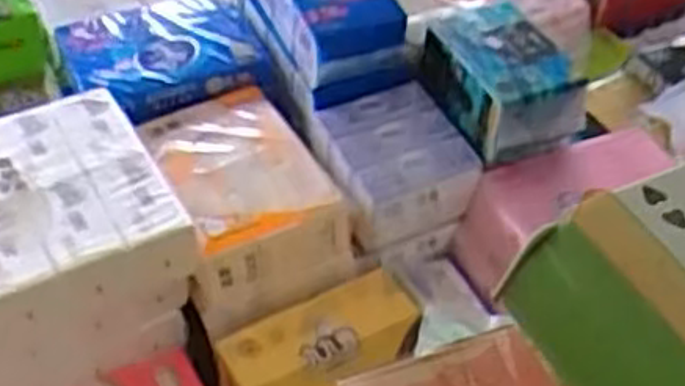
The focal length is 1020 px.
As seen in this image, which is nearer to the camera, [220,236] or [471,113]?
[220,236]

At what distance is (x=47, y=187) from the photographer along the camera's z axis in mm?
1294

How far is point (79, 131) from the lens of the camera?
1.346m

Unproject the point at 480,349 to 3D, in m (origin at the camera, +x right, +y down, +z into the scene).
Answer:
(0.148, 0.167, 1.089)

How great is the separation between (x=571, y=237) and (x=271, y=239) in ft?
3.561

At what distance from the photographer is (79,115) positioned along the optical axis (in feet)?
4.542

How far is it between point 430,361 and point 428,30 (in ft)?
1.909

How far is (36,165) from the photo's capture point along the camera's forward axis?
4.286 feet

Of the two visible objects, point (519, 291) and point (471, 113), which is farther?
point (471, 113)

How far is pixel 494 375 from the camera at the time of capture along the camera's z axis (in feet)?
3.478

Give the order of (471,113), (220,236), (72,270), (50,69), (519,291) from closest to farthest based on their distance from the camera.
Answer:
(519,291) → (72,270) → (220,236) → (471,113) → (50,69)

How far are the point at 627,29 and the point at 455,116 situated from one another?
0.798 meters

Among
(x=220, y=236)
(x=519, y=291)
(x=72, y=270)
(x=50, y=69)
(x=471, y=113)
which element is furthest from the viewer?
(x=50, y=69)

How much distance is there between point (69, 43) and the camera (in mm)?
1655

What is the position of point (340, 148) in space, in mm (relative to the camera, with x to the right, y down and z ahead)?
(-2, -63, 1450)

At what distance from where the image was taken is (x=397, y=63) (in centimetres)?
151.3

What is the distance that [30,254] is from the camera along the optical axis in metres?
1.189

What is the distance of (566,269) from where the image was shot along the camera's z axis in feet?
0.895

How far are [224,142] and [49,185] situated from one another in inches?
10.86

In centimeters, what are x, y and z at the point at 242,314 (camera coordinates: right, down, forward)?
(-13.9, 16.8, 140.8)

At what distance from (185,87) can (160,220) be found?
34.8 cm

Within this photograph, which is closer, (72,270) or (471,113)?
(72,270)

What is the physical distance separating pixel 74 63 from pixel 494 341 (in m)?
0.916
